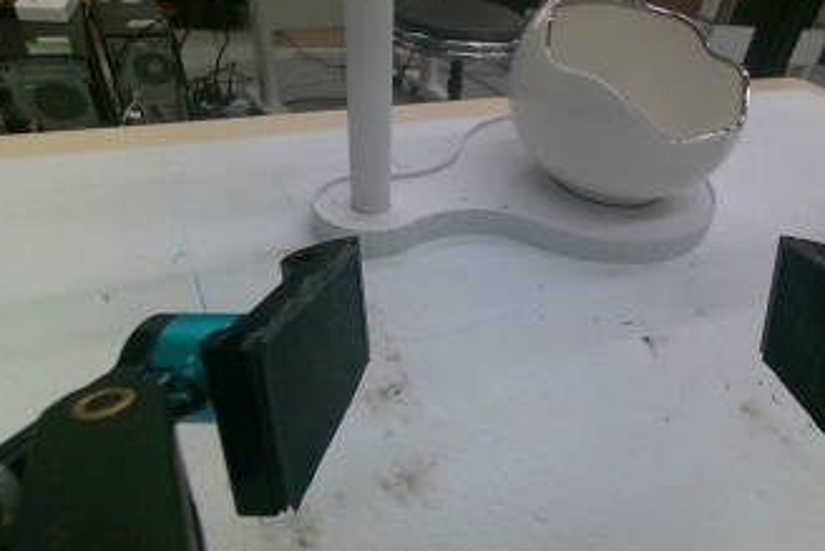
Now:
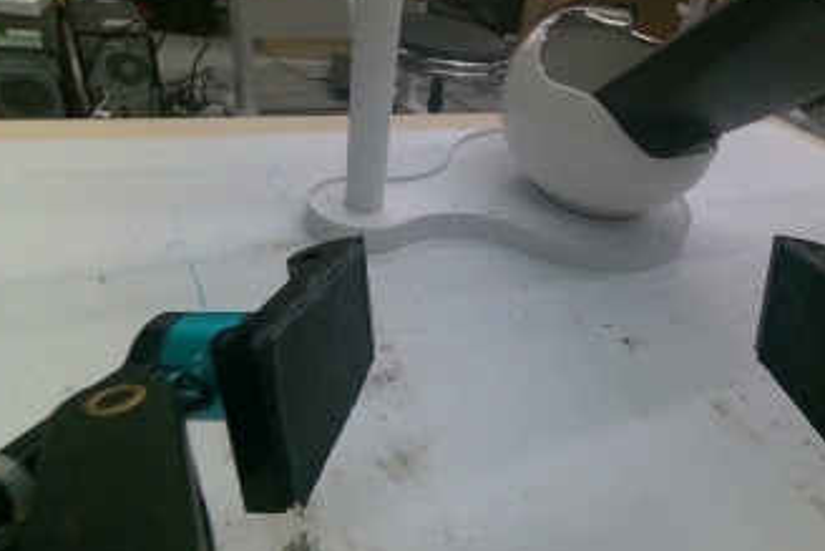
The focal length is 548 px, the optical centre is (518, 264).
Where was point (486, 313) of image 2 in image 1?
[498, 315]
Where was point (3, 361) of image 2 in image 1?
[8, 388]
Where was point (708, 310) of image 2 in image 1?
[735, 301]
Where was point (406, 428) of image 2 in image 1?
[413, 445]
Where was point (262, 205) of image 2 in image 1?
[269, 209]
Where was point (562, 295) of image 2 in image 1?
[578, 292]
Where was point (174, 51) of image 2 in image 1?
[198, 48]
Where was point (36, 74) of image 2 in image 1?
[67, 79]
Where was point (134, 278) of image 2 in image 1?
[139, 294]
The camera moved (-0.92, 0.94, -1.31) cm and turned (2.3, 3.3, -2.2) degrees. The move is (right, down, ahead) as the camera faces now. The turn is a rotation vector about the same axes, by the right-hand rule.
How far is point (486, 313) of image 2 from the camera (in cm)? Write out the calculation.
In image 1: (498, 315)
Lens distortion: small
Without the rotation = (498, 315) rotated by (-2.3, -3.3, 2.2) degrees = (464, 336)
Shift in y = 336 - 313 = 23 px
Pixels from centre = 336 - 264 = 72 px
Depth = (focal length * move down - pixels from centre * move ahead) / shift = (548 * 0.94 - 72 * (-1.31)) / 23 = (515.12 - (-94.32)) / 23 = 609.44 / 23 = 26.5 cm
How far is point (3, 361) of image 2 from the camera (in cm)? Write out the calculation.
In image 1: (8, 388)
Lens distortion: small
Without the rotation = (8, 388) rotated by (-2.3, -3.3, 2.2) degrees = (-65, 398)
Shift in x = -65 - 3 = -68 px
Pixels from centre = -65 - 518 = -583 px
Depth = (focal length * move right - pixels from centre * move ahead) / shift = (548 * (-0.92) - (-583) * (-1.31)) / (-68) = (-504.16 - 763.73) / (-68) = -1267.89 / (-68) = 18.6 cm
